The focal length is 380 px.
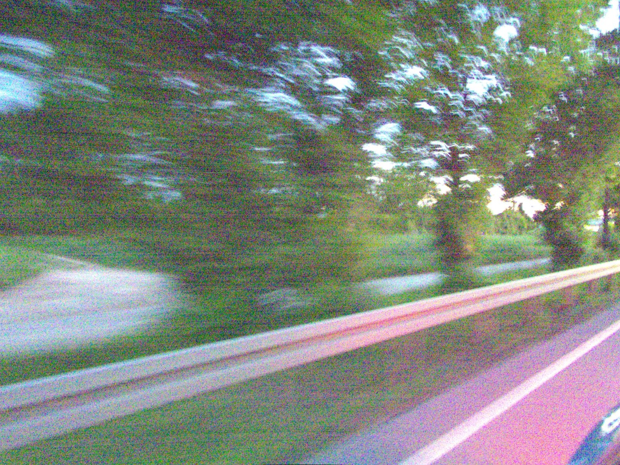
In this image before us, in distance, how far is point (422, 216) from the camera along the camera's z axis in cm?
1058

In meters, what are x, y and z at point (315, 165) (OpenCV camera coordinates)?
(0.12, -1.46, 8.67)

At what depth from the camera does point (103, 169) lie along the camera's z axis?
482 cm

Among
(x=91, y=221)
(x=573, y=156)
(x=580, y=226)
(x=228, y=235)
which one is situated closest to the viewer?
(x=91, y=221)

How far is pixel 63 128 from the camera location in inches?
175

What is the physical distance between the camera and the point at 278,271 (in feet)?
21.3

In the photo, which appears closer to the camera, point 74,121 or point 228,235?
point 74,121

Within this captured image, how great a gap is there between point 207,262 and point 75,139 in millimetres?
2424

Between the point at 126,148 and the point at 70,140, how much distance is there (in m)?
0.64

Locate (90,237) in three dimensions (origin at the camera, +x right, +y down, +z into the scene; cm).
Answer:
(-268, 6, 466)

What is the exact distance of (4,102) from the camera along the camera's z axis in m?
4.17

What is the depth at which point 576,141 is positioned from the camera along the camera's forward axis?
49.5 ft

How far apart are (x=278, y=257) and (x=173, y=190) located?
1815 mm

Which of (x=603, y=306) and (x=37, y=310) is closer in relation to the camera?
(x=603, y=306)

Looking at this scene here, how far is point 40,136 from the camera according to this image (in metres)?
4.28

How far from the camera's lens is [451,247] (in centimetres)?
1130

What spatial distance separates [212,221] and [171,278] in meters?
1.09

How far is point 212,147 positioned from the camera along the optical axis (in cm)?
581

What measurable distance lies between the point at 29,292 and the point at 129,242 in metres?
9.80

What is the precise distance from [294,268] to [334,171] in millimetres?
2267

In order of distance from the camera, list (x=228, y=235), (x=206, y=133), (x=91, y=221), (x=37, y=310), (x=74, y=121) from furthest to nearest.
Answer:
(x=37, y=310) → (x=228, y=235) → (x=206, y=133) → (x=91, y=221) → (x=74, y=121)

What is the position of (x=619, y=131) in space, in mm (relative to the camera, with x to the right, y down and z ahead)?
(11837, -3707, 14863)

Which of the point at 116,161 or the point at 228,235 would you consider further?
the point at 228,235
